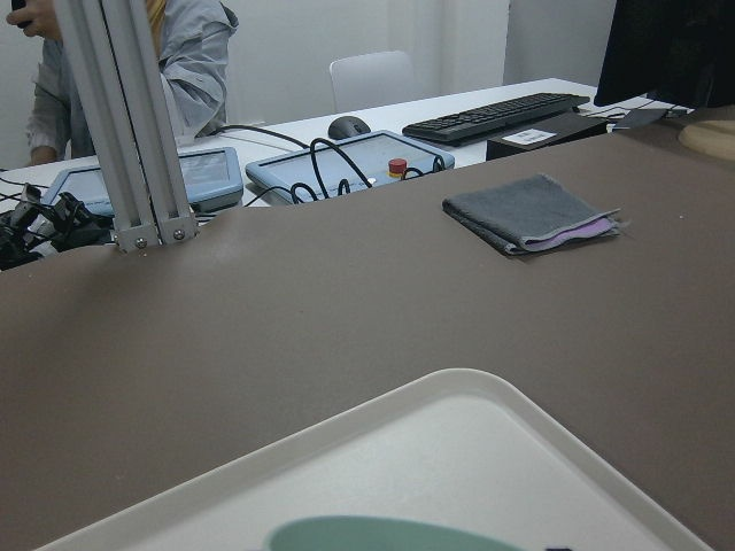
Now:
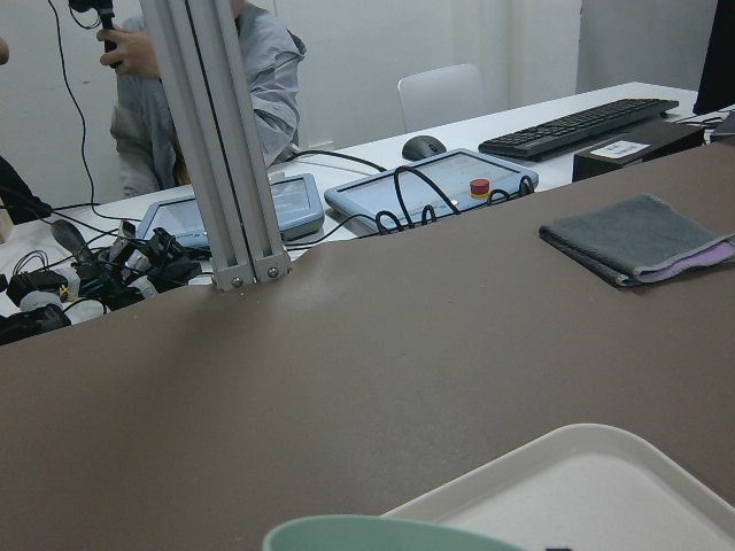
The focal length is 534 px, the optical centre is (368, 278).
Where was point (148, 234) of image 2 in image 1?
[55, 200]
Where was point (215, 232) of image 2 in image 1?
[118, 193]
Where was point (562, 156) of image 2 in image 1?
[479, 143]
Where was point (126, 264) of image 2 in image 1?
[29, 229]
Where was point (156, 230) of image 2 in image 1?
[63, 194]
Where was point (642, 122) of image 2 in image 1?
[556, 114]
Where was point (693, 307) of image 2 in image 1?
[568, 273]
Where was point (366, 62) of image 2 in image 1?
[300, 42]
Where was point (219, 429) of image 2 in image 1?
[110, 380]
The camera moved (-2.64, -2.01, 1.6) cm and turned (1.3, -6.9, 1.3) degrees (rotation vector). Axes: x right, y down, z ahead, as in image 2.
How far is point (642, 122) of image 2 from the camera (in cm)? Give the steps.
Match in image 1: (556, 114)
Lens distortion: small
With the camera's turn undone = (556, 114) rotated by (-1.3, 6.9, -1.3) degrees = (626, 114)
Disparity in x = 626 - 642 = -16 px
Pixels from centre = 626 - 368 = 258 px
Depth = (focal length * move right - pixels from centre * move ahead) / disparity = (534 * (-2.64) - 258 * 1.6) / (-16) = (-1409.76 - 412.8) / (-16) = -1822.56 / (-16) = 113.9 cm
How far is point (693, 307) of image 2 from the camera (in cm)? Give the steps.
Match in image 1: (568, 273)
Lens distortion: small
With the camera's turn undone = (568, 273) rotated by (-1.3, 6.9, -1.3) degrees = (645, 280)
Disparity in x = 645 - 693 = -48 px
Pixels from centre = 645 - 368 = 277 px
Depth = (focal length * move right - pixels from centre * move ahead) / disparity = (534 * (-2.64) - 277 * 1.6) / (-48) = (-1409.76 - 443.2) / (-48) = -1852.96 / (-48) = 38.6 cm
